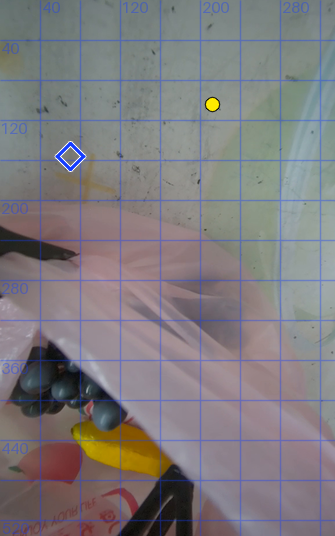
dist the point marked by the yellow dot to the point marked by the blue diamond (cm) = 9
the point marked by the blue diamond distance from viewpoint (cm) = 12
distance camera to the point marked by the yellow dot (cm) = 12
